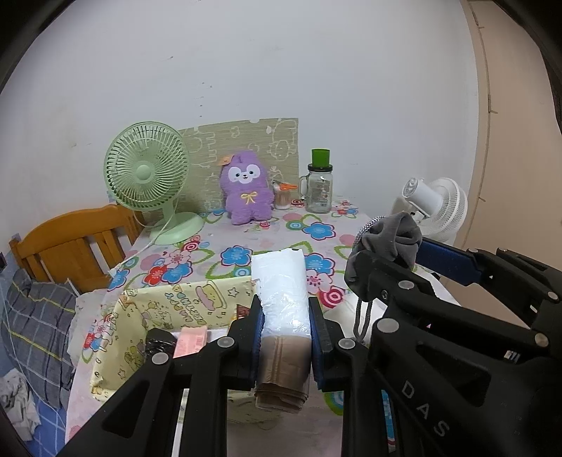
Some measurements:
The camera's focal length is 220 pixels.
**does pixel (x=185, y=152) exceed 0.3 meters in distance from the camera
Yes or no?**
Yes.

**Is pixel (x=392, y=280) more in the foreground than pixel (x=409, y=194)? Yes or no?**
Yes.

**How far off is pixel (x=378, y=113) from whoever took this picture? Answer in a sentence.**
It's 0.632 meters away.

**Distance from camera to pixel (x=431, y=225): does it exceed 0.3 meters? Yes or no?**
Yes.

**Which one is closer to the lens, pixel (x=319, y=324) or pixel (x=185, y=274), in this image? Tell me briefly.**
Pixel (x=319, y=324).

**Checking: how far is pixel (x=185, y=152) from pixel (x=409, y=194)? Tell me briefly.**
Approximately 0.739 meters.

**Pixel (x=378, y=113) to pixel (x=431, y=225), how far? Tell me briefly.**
About 0.466 meters, straight-line.

